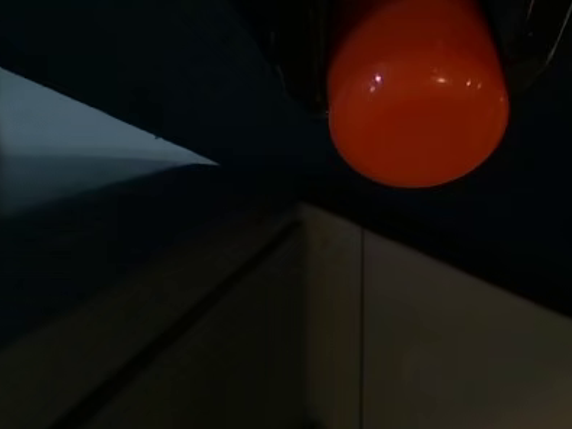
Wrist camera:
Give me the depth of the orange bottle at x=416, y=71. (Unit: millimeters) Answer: Close to 69 millimeters.
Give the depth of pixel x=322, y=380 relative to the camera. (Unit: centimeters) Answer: It's 85.1 centimeters away.
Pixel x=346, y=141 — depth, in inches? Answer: 3.0 inches from the camera.
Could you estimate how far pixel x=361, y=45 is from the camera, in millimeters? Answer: Maybe 75 millimeters.
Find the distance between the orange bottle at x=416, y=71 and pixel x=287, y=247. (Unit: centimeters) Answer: Around 65.9 centimeters.
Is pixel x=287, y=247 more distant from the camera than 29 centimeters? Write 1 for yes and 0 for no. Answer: 1
